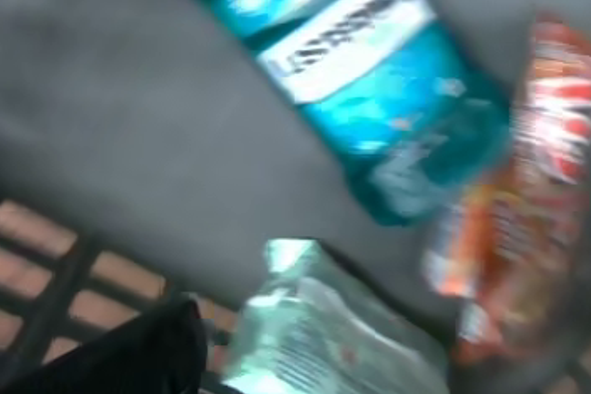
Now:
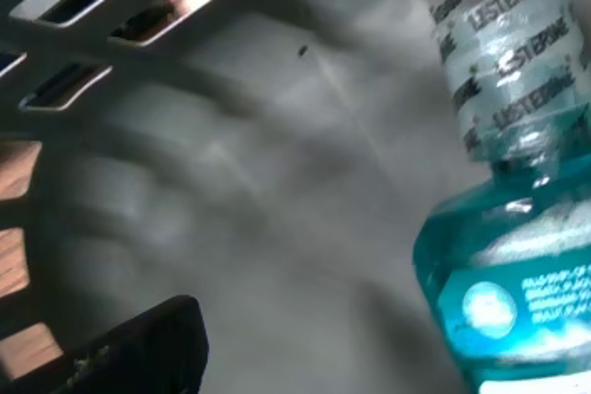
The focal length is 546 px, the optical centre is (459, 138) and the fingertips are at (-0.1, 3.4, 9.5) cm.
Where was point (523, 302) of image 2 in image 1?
out of view
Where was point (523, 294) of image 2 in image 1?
out of view
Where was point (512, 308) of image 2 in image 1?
out of view
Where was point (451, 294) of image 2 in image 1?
out of view
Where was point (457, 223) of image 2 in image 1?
out of view
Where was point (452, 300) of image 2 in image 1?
[223, 3]
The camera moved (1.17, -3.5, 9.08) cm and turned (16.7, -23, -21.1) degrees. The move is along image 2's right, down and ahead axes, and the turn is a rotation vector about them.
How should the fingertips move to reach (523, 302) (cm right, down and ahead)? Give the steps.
Match in image 1: out of view, so can't triangulate
Depth by eye ≈ 10.7 cm
Right of the camera = (x - centre x) × depth / focal length = (523 - 459) × 10.7 / 546 = 1.3 cm
Down from the camera = (y - centre y) × depth / focal length = (302 - 138) × 10.7 / 546 = 3.2 cm
From the fingertips = (right, down, depth) - fingertips = (1.3, 3.2, 10.7) - (-0.1, 3.4, 9.5) = (1.4, -0.2, 1.2) cm
Between the fingers? maybe
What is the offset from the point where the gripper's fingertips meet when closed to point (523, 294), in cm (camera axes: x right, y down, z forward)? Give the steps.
Match in image 1: out of view, so can't triangulate
Depth by eye ≈ 10.7 cm
Right of the camera = (x - centre x) × depth / focal length = (523 - 459) × 10.7 / 546 = 1.3 cm
Down from the camera = (y - centre y) × depth / focal length = (294 - 138) × 10.7 / 546 = 3.1 cm
From the fingertips = (right, down, depth) - fingertips = (1.3, 3.1, 10.7) - (-0.1, 3.4, 9.5) = (1.4, -0.3, 1.2) cm
Between the fingers? maybe
